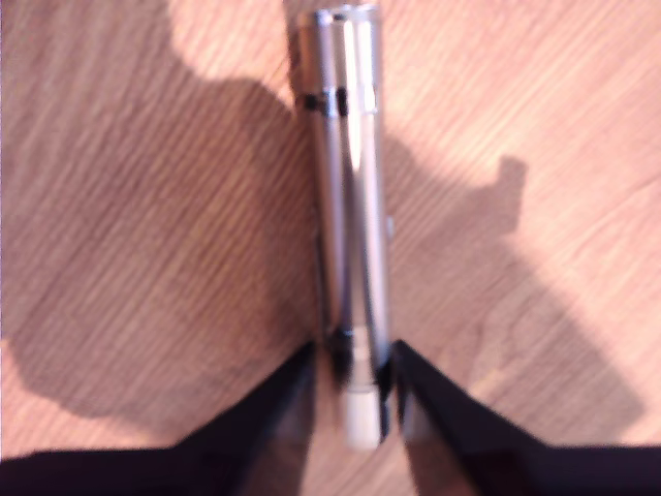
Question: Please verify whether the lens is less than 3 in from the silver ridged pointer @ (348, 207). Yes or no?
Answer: no

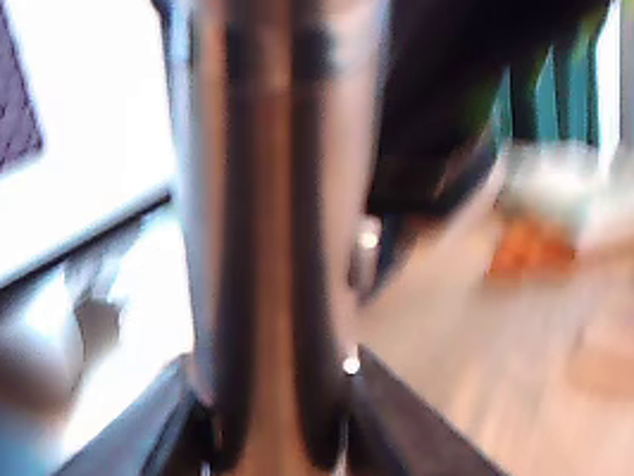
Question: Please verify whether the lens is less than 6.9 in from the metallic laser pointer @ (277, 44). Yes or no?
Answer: yes

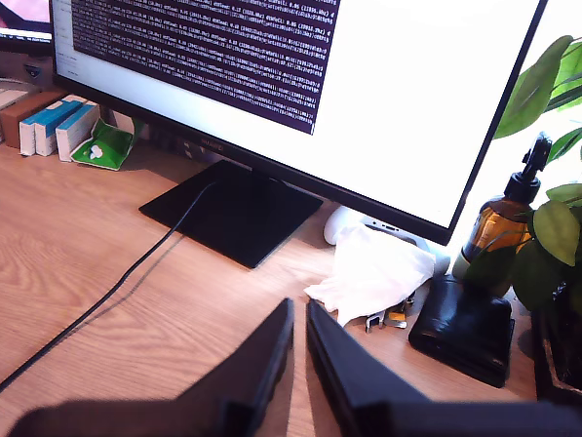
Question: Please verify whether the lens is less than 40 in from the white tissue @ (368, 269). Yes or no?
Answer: yes

